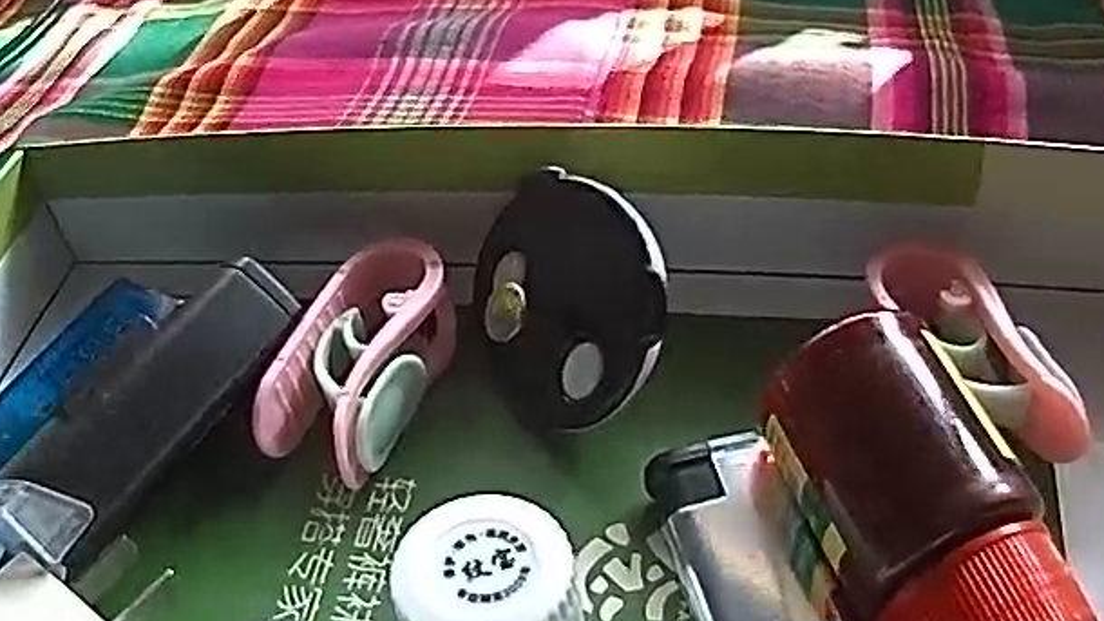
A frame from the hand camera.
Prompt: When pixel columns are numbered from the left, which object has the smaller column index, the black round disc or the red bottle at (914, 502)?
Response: the black round disc

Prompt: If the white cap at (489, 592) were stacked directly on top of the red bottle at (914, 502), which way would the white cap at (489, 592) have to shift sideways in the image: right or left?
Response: right

